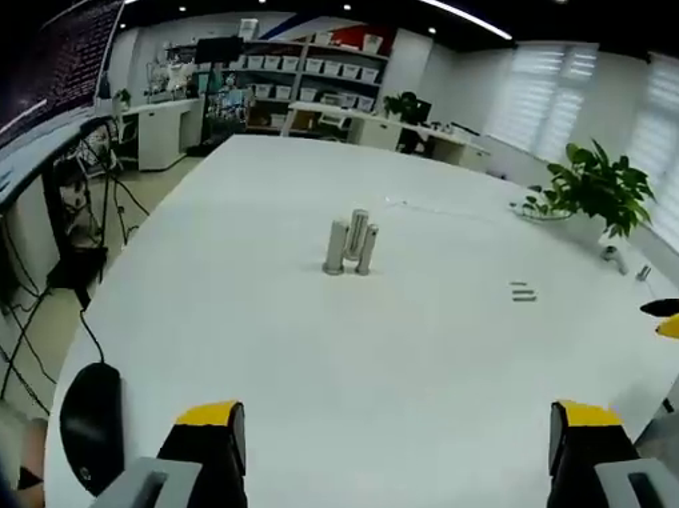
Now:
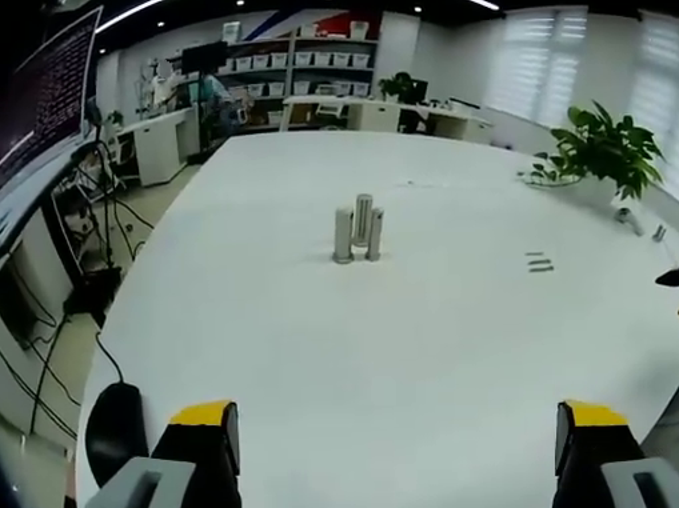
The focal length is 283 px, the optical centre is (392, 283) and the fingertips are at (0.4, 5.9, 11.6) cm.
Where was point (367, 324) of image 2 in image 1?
[353, 335]
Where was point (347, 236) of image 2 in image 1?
[340, 248]
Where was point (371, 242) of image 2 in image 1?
[363, 256]
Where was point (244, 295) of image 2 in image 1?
[236, 294]
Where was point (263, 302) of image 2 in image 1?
[254, 302]
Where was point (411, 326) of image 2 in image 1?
[395, 341]
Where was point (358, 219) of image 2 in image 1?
[352, 233]
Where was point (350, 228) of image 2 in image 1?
[344, 241]
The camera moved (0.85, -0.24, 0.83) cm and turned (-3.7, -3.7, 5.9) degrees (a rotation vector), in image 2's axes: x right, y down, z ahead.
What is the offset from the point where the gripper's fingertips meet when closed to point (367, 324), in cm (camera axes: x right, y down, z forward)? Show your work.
In image 1: (353, 335)
Lens distortion: small
Without the rotation = (353, 335) rotated by (3.7, 3.7, -5.9) degrees = (376, 319)
Parallax in x = 376 - 367 = 9 px, too small to triangulate
Estimated depth ~ 26.0 cm
Right of the camera ~ -2.4 cm
Down from the camera ~ 3.9 cm
From the fingertips = (right, down, depth) - fingertips = (-2.4, 3.9, 26.0) - (0.4, 5.9, 11.6) = (-2.8, -2.0, 14.4) cm
Would the fingertips close on that exact spot? no
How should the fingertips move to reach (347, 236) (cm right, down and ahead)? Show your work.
In image 1: (340, 248)
Lens distortion: small
Without the rotation = (340, 248) rotated by (3.7, 3.7, -5.9) degrees = (354, 234)
Parallax in x = 354 - 347 = 7 px, too small to triangulate
Estimated depth ~ 30.8 cm
Right of the camera = (x - centre x) * depth / focal length = (347 - 392) * 30.8 / 283 = -4.9 cm
Down from the camera = (y - centre y) * depth / focal length = (236 - 283) * 30.8 / 283 = -5.1 cm
From the fingertips = (right, down, depth) - fingertips = (-4.9, -5.1, 30.8) - (0.4, 5.9, 11.6) = (-5.3, -11.0, 19.2) cm
Would the fingertips close on that exact spot? no
